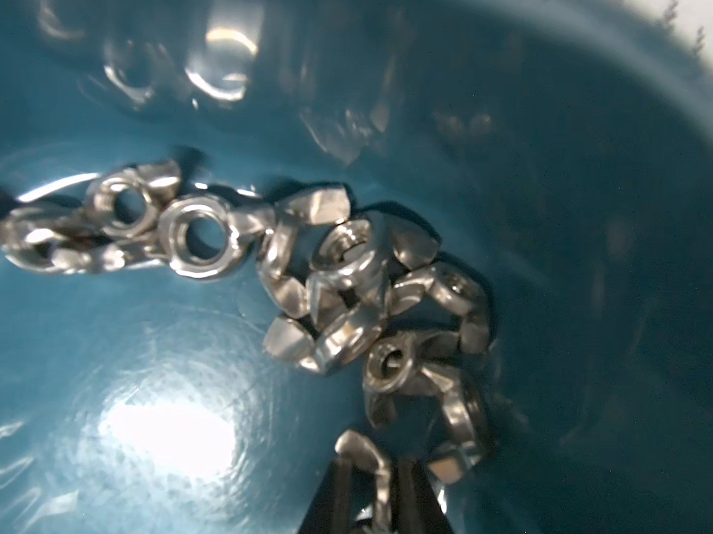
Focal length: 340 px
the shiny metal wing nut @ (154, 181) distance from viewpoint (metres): 0.078
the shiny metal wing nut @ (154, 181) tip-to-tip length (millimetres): 22
